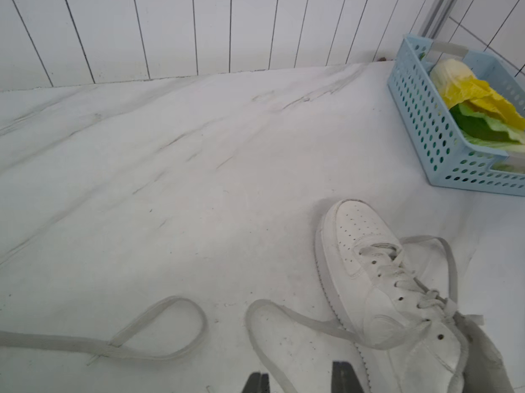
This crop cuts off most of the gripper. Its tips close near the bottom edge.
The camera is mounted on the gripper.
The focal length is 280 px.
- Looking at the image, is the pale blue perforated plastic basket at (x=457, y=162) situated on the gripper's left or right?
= right
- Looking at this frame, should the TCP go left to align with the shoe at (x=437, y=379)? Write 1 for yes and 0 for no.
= 0
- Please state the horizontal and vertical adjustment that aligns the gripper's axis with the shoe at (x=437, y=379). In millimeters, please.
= 97 to the right / 77 down
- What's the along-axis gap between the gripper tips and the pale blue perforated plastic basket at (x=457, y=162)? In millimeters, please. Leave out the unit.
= 307
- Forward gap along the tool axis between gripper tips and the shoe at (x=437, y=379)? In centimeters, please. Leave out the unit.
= 5.6
